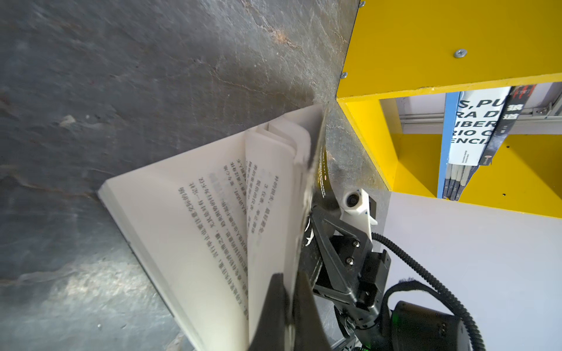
the spot at pixel (x=109, y=313) z distance from camera: 11 centimetres
depth of the spot at pixel (x=422, y=126): 78 centimetres
measured depth of the spot at pixel (x=413, y=165): 66 centimetres
nearer to lens (the spot at pixel (x=142, y=201) / the spot at pixel (x=443, y=208)): the spot at pixel (x=142, y=201)
depth of the spot at pixel (x=124, y=236): 11 centimetres
the spot at pixel (x=124, y=20) depth from viewpoint: 10 centimetres
